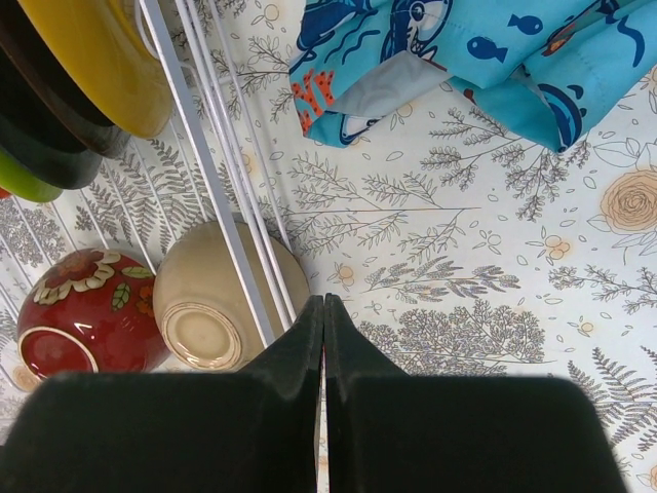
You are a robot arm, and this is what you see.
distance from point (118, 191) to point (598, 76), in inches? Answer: 12.3in
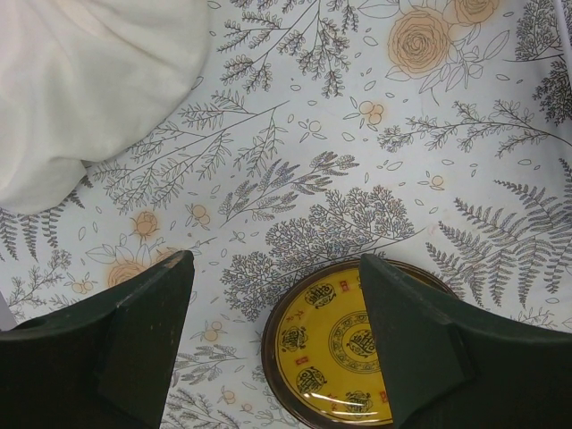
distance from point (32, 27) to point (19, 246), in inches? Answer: 6.9in
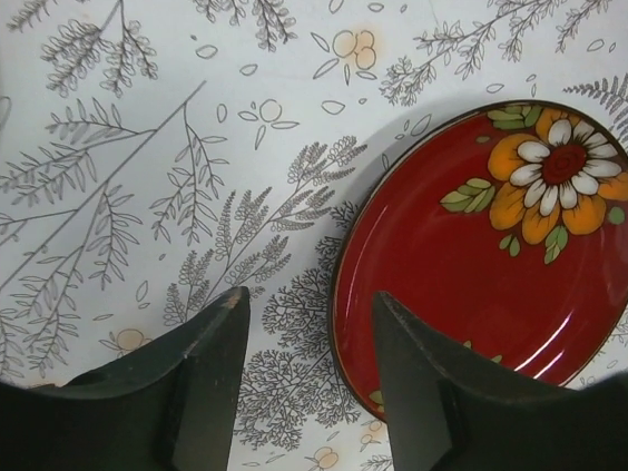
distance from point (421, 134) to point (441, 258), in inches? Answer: 2.2in
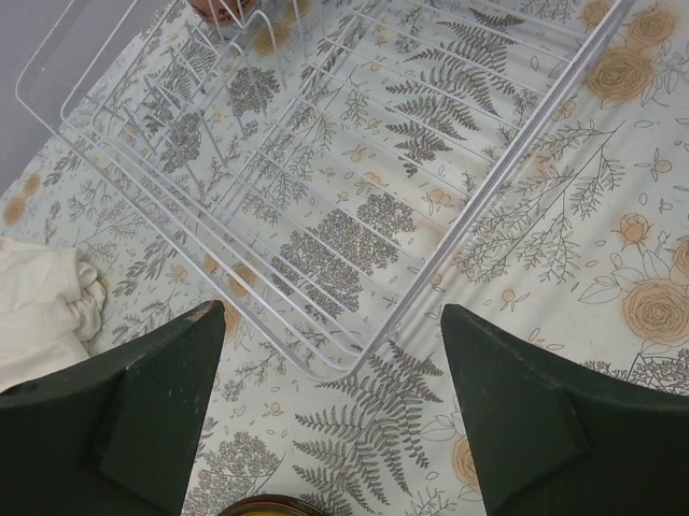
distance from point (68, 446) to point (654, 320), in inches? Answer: 12.3in
